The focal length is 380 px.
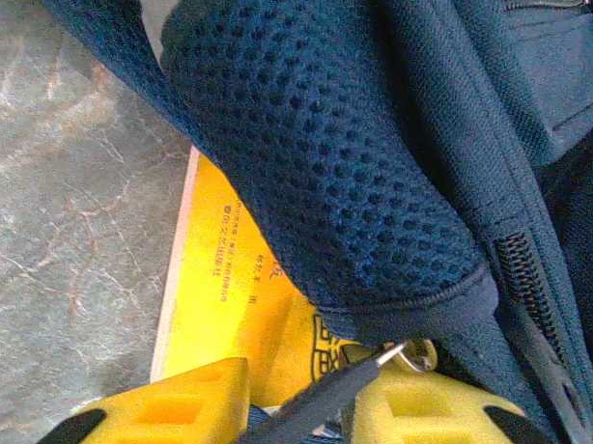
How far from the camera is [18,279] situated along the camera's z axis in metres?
0.128

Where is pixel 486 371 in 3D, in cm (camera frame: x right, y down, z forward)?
(3.7, 2.9, 7.4)

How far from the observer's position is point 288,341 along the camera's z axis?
0.160m

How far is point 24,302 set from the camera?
0.426ft

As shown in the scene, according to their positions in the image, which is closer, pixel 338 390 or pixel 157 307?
pixel 338 390

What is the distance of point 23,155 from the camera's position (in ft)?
0.404

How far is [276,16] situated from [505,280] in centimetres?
7.2

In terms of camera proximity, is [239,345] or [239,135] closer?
[239,135]

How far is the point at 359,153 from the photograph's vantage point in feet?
0.224

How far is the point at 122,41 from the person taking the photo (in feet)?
0.346

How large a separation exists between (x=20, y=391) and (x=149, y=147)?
0.329ft

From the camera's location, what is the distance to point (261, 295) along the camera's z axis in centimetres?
15.1

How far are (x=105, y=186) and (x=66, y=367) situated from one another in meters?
0.070

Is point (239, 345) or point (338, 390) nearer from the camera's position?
point (338, 390)

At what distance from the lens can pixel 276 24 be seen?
0.209 feet

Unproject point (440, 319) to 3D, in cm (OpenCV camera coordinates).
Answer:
(2.6, 1.8, 6.9)

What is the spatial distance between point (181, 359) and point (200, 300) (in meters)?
0.023
